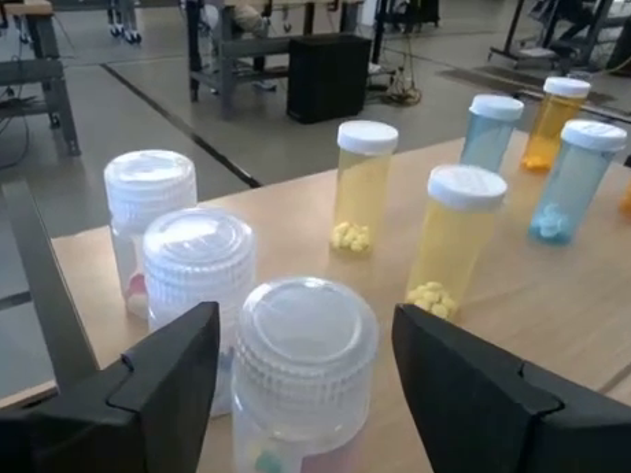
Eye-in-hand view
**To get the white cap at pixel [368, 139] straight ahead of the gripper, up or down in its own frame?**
Up

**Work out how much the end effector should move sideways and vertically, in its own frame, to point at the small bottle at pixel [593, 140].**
Right 142 mm, then up 32 mm

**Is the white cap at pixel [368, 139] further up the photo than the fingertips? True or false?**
True

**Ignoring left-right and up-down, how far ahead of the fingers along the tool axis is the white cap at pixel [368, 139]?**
99 mm

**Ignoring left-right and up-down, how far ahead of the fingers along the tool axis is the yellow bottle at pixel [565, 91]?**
212 mm

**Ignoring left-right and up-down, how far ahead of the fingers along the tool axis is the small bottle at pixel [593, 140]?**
119 mm

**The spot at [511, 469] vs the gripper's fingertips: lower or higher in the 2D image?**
Lower

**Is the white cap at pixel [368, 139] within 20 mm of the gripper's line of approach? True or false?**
False

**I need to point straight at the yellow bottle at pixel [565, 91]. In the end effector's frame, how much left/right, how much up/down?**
Right 181 mm, then up 54 mm

